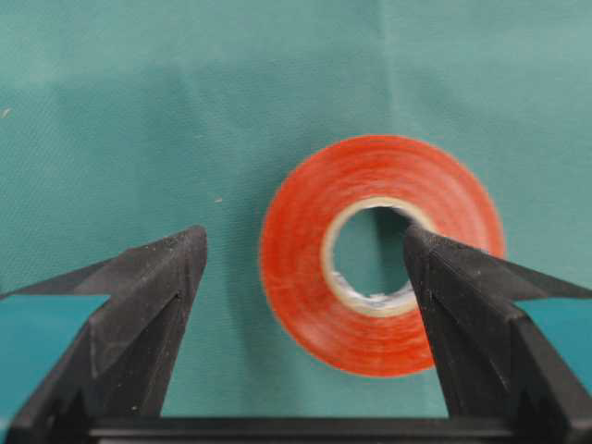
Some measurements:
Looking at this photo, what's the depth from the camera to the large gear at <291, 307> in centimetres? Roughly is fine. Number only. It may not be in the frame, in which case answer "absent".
absent

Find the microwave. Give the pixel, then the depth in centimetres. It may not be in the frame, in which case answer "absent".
absent

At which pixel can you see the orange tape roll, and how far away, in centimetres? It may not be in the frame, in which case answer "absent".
<296, 268>, 19cm

